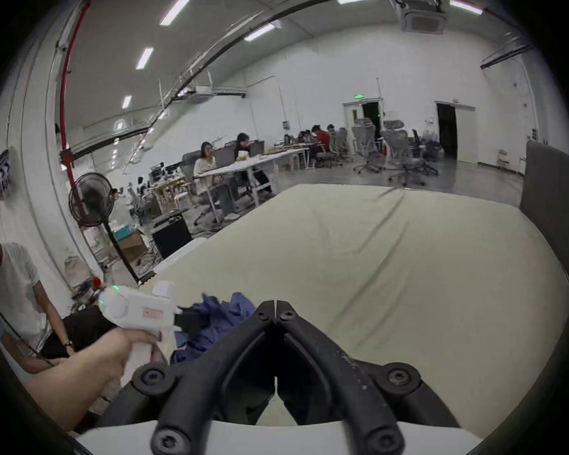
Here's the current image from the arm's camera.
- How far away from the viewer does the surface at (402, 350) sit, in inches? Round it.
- about 11 in
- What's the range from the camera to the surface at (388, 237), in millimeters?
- about 677 mm
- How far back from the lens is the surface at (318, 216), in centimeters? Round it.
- about 99 cm
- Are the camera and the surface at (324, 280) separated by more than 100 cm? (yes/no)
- no
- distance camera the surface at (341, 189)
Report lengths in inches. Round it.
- about 55 in
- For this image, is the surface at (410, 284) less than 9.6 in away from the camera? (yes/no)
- no
